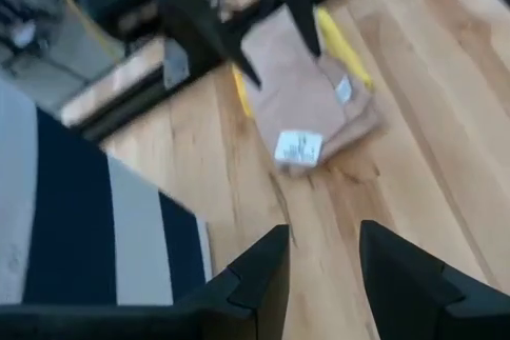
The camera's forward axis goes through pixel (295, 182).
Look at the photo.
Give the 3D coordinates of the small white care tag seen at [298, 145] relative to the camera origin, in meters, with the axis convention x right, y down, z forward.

(0.003, -0.040, 0.374)

